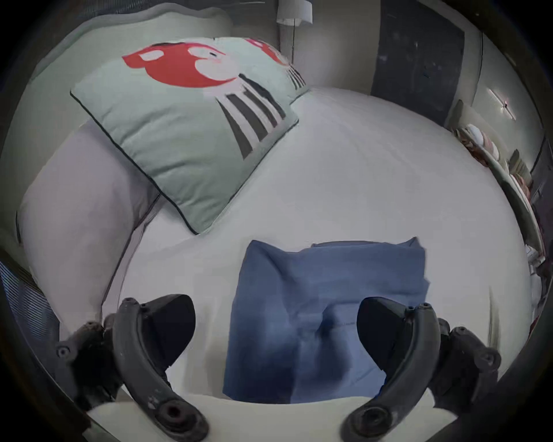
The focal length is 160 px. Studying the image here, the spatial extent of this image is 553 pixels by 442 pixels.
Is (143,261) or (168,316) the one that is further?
(143,261)

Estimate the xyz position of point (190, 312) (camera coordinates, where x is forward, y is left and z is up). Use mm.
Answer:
(86, 56, -60)

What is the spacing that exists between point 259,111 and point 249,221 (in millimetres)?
198

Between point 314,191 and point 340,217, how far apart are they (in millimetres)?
63

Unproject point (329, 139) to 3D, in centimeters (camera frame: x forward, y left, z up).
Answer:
(36.6, -13.1, 20.5)

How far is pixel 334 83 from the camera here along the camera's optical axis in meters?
1.747

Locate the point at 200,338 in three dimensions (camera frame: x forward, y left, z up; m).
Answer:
(0.143, 0.088, -0.136)

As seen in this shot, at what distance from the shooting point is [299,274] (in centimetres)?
16.8

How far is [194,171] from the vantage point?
0.203 m

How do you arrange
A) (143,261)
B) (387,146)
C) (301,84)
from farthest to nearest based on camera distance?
(301,84) > (387,146) > (143,261)

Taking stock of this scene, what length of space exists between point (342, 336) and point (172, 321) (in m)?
0.153

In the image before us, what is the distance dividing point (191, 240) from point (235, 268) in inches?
3.19

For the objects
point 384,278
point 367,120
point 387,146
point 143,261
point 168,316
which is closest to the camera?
point 168,316

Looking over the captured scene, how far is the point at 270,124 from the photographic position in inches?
10.87

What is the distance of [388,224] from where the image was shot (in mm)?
223

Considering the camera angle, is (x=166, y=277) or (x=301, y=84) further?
(x=301, y=84)

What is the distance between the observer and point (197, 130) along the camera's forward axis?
7.60 inches

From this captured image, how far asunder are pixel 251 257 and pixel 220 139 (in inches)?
6.92

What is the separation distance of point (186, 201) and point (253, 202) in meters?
0.102

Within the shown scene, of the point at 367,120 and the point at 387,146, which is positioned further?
the point at 367,120

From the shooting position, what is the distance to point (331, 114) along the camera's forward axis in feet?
1.570

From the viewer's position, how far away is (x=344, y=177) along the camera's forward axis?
0.929ft

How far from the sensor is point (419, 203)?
9.60 inches
